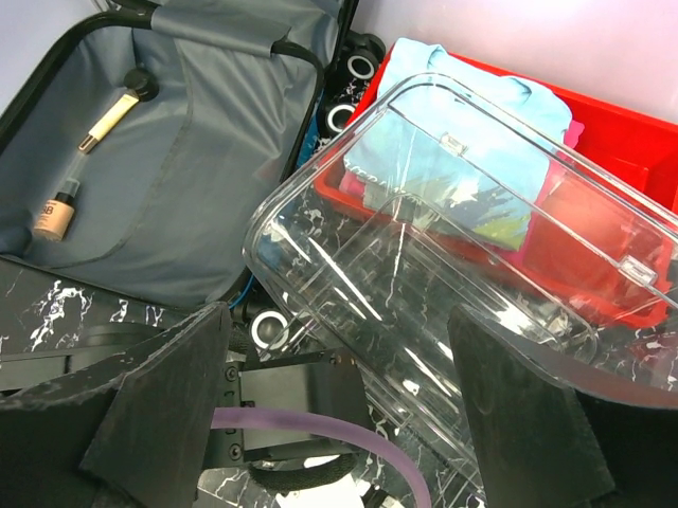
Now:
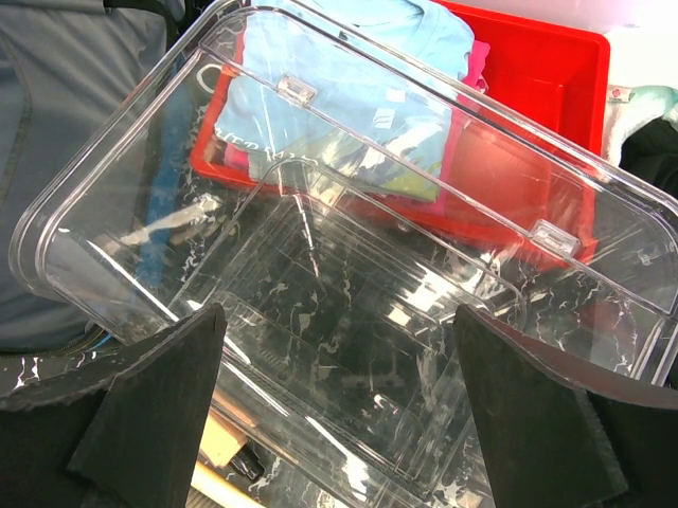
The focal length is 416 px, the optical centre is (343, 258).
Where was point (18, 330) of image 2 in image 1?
[158, 290]
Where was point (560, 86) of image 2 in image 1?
[646, 169]
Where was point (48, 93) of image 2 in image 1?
[207, 110]
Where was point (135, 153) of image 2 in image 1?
[334, 168]
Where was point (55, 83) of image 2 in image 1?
[215, 103]
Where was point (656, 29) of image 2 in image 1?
out of view
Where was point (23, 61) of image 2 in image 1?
[196, 84]
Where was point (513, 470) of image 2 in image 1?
on the gripper
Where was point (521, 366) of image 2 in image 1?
on the gripper
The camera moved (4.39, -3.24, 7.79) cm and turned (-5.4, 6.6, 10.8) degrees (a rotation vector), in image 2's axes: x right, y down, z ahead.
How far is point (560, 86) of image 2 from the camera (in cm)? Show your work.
Same point in image 1: (646, 169)
Lens distortion: small
Without the rotation = (646, 169) rotated by (5.4, -6.6, -10.8) degrees = (562, 86)
Parallax in x = 562 - 560 = 2 px, too small to triangulate
Depth ≈ 54.8 cm
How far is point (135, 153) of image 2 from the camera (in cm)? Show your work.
Same point in image 1: (334, 168)
Lens distortion: small
Without the rotation = (334, 168) rotated by (5.4, -6.6, -10.8) degrees = (264, 133)
Parallax in x = 264 - 135 = 129 px
Pixels from centre = 264 - 343 = -79 px
Depth = (focal length * move right - pixels from centre * move ahead) / parallax = (416 * 4.39 - (-79) * 7.79) / 129 = (1826.24 - (-615.41)) / 129 = 2441.65 / 129 = 18.9 cm
